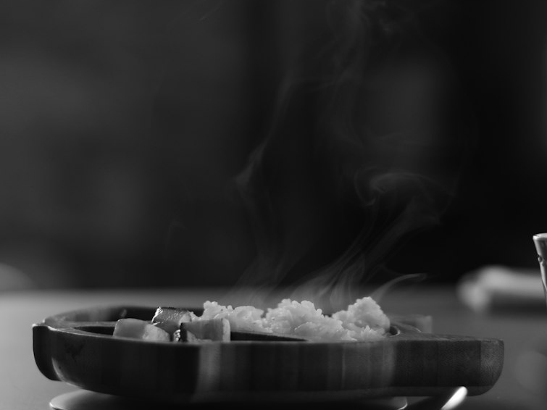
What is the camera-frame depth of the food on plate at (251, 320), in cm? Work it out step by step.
Edge pixels: (116, 325), (389, 319)
True size parallel to the image plane ≈ 16.2 cm
Apparent size = √((389 - 116)² + (325 - 319)²) = 273 px
Focal length ≈ 1210 px
Distance = focal length × true size / apparent size = 1210 × 16.2 / 273 = 71.8 cm
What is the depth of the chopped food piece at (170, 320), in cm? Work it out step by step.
Edge pixels: (154, 313), (194, 318)
True size parallel to the image plane ≈ 2.4 cm
Apparent size = √((194 - 154)² + (318 - 313)²) = 40 px
Distance = focal length × true size / apparent size = 1210 × 2.4 / 40 = 72.6 cm
